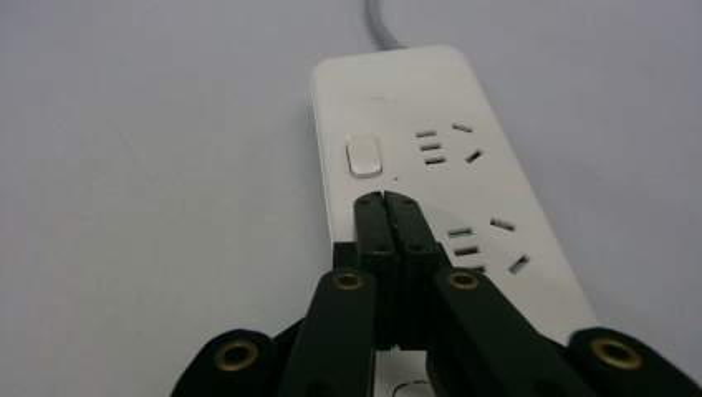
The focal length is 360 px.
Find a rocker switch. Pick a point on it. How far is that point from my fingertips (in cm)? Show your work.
Where the fingertips would meet: at (378, 219), depth ≈ 11.2 cm
Rocker switch: at (365, 156), depth ≈ 12.9 cm
Ahead = object depth − fingertip depth = 12.9 − 11.2 = 1.7 cm
Right of the fingertips ≈ -0.4 cm
Down from the fingertips ≈ -2.2 cm
Straight-line distance = √(ahead² + right² + down²) = √(1.7² + (-0.4)² + (-2.2)²) = 2.8 cm
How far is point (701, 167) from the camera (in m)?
0.156
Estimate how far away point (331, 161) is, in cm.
13.1
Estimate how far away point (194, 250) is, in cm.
14.4
